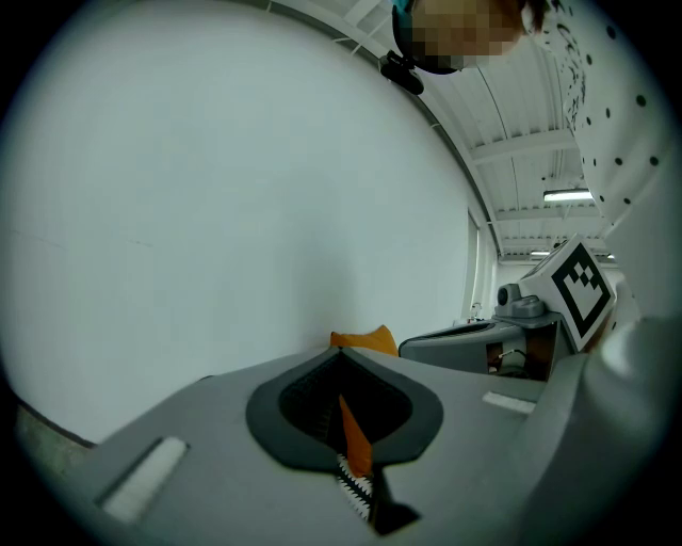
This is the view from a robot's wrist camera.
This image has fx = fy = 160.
What depth would a depth sensor at the camera report for the point at (387, 334)?
Around 0.691 meters
Based on this photo, what's the distance between the point at (405, 244) and the point at (229, 185)?
Around 0.836 meters
The point at (290, 324) or the point at (476, 205): which one is nearer the camera?
The point at (290, 324)
how far apart the point at (280, 327) and the point at (355, 298)
Around 0.317 meters
How far is it from the point at (290, 324) over to the point at (476, 205)?
Around 3.099 meters
What's the distance to the point at (355, 298) from the camera position?
Around 0.661 meters
